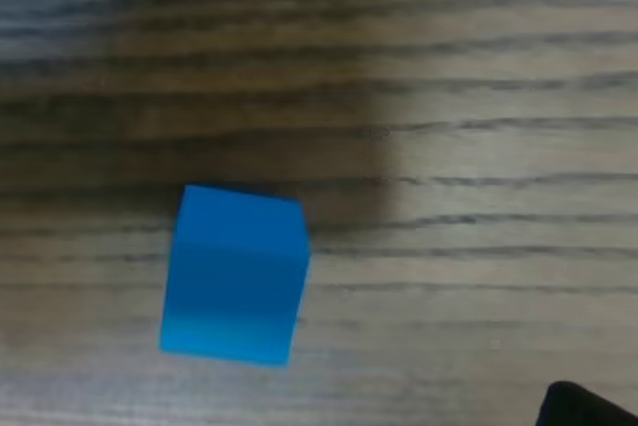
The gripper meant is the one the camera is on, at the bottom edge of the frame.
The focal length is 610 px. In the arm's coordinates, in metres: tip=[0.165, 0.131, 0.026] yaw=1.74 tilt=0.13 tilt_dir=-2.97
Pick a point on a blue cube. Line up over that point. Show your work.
Blue cube: at (235, 277)
Where the gripper would land: (237, 359)
Error right in the picture ≈ 0.000 m
Error up in the picture ≈ 0.015 m
Picture right, in the arm's axes = (cos(yaw), sin(yaw)) = (cos(1.74), sin(1.74)) = (-0.168, 0.986)
Picture up, in the arm's axes = (-sin(yaw), cos(yaw)) = (-0.986, -0.168)
Move = error right × picture right + error up × picture up = 0.000 × (-0.168, 0.986) + 0.015 × (-0.986, -0.168) = (-0.015, -0.003) m
Target = tip + move = (0.165, 0.131) + (-0.015, -0.003) = (0.150, 0.128) m
Length of the move = √((-0.015)² + (-0.003)²) = 0.015 m
Lined up to begin with (within 0.02 m)? 0.015 < 0.02, so yes
